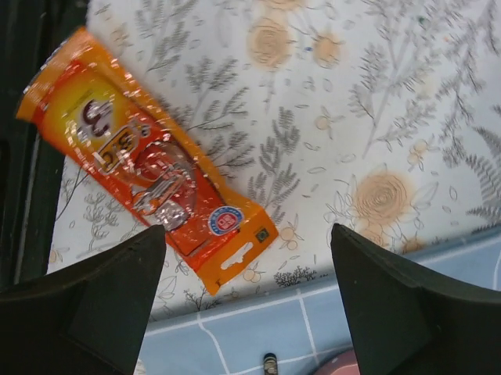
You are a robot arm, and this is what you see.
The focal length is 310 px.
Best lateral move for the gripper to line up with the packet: left.
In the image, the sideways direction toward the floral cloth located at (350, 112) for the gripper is right.
